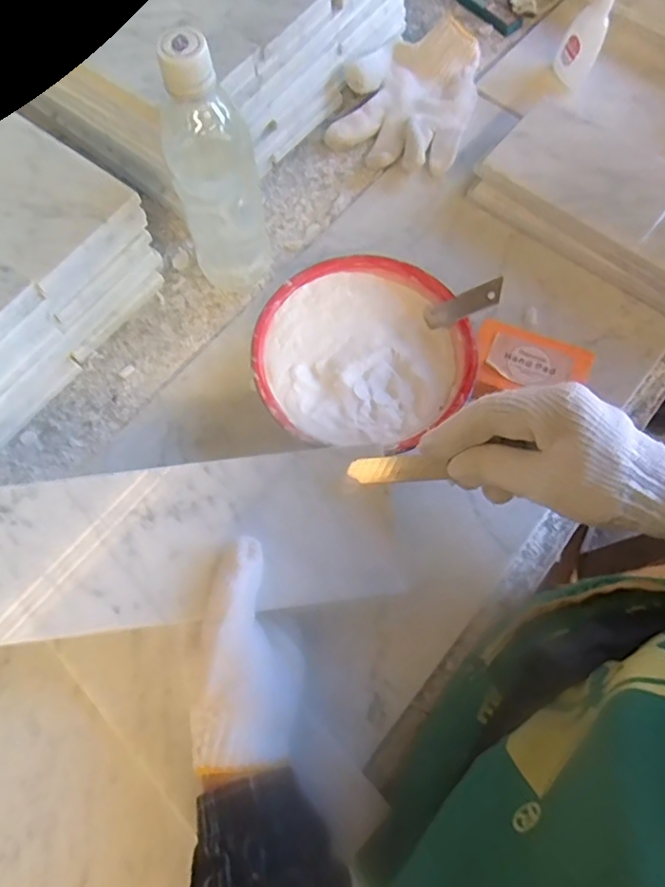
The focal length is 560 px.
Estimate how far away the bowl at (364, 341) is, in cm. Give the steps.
Edges: (252, 353), (477, 353)
True size ≈ 18.1 cm
Size in the image = 477 - 252 = 225 px
Distance = focal length × true size / size in the image = 560 × 18.1 / 225 = 45.0 cm
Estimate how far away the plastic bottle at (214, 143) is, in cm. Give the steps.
Edges: (169, 31), (252, 288)
True size ≈ 20.2 cm
Size in the image = √((252 - 169)² + (288 - 31)²) = 270 px
Distance = focal length × true size / size in the image = 560 × 20.2 / 270 = 41.9 cm
